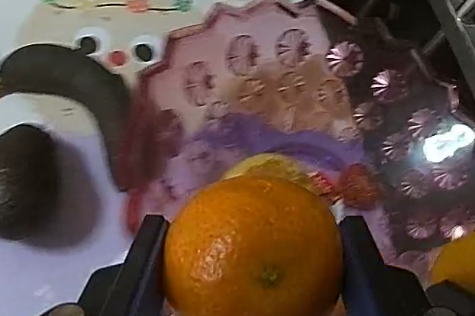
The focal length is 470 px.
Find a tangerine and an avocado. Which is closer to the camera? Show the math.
Tangerine: at (251, 249), depth ≈ 9.7 cm
Avocado: at (14, 177), depth ≈ 23.2 cm
Compare the depths: 9.7 < 23.2
Answer: tangerine
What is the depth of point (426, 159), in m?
0.35
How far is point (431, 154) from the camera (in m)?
0.35
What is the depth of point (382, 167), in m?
0.36
